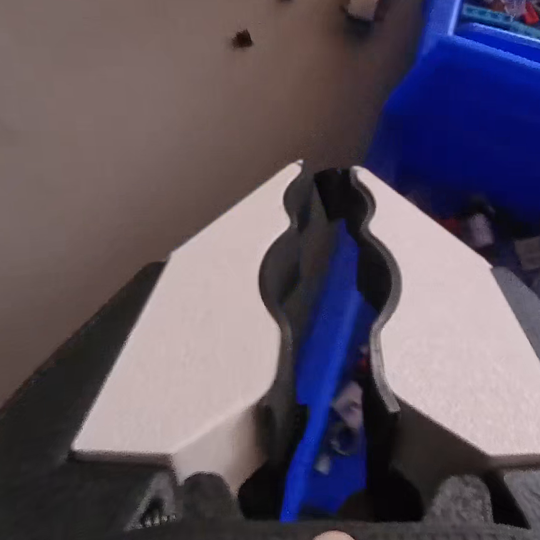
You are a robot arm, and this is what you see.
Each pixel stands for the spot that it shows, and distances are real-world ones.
* **distance between point (139, 425) and point (89, 435):** 0.6 cm
* **straight-line distance point (495, 410) to point (17, 434):** 6.4 cm
* **measured distance point (438, 305) to point (40, 415):** 6.2 cm
* **depth at point (89, 435):** 7.2 cm
* **farther from viewpoint point (438, 305) vs point (281, 189):** Point (281, 189)
* **distance camera to point (495, 410):** 6.9 cm
